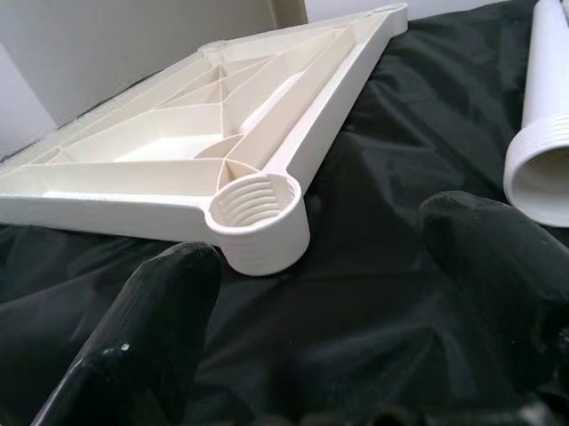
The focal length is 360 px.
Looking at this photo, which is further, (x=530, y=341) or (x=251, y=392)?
(x=251, y=392)

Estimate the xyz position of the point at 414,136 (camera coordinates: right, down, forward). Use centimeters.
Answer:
(9.3, -5.3, 25.9)

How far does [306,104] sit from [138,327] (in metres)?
0.258

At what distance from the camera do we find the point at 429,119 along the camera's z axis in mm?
273

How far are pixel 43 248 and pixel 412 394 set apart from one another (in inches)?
9.88

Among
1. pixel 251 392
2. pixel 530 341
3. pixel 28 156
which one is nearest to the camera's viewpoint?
pixel 530 341

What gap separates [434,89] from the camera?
0.315 meters

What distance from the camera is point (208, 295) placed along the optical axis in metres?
0.090

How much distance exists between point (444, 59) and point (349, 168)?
0.707 feet

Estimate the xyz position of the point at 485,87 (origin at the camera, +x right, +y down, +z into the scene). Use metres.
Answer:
(0.162, -0.099, 0.290)

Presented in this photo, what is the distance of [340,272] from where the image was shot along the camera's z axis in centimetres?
16.8

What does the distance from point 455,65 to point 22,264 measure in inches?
15.73

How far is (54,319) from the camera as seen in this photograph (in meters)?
0.188

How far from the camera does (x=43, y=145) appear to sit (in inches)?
14.12

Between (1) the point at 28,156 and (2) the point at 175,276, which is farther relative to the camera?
(1) the point at 28,156

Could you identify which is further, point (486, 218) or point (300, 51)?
point (300, 51)

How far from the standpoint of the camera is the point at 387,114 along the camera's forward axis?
301 millimetres

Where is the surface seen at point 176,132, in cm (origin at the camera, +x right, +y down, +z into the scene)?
(-10.9, -7.6, 35.7)

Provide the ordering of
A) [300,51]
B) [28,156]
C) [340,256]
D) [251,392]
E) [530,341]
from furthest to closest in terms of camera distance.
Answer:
[300,51] → [28,156] → [340,256] → [251,392] → [530,341]

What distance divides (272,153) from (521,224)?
0.586 ft

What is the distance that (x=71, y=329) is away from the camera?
0.180 m

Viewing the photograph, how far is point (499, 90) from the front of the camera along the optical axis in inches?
10.96

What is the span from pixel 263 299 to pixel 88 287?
107 millimetres
